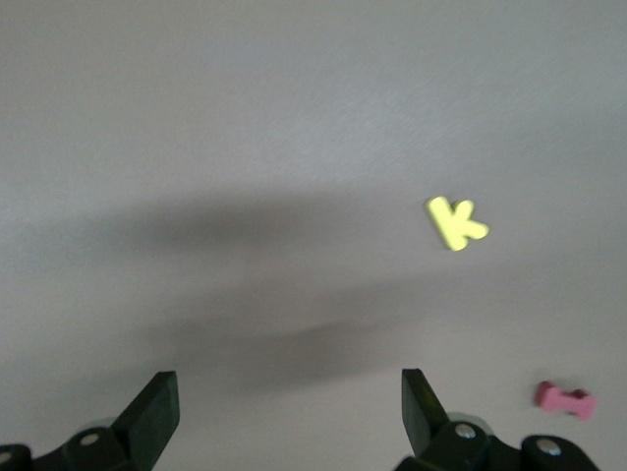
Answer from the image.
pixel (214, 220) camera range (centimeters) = 22
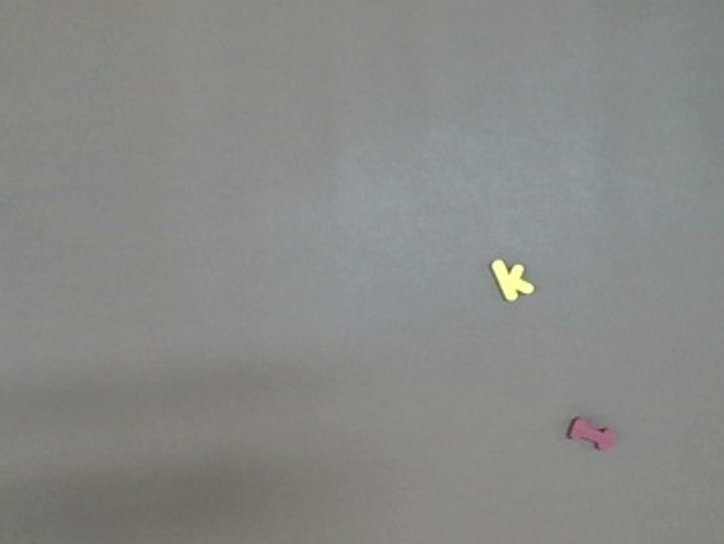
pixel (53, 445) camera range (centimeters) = 60
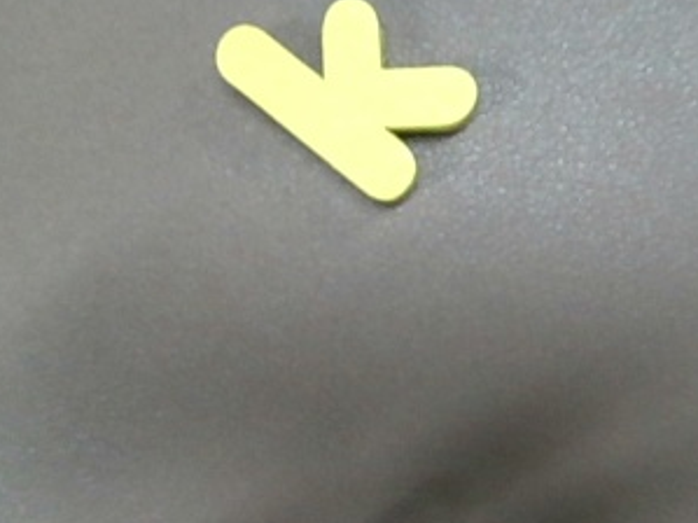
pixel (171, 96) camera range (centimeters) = 14
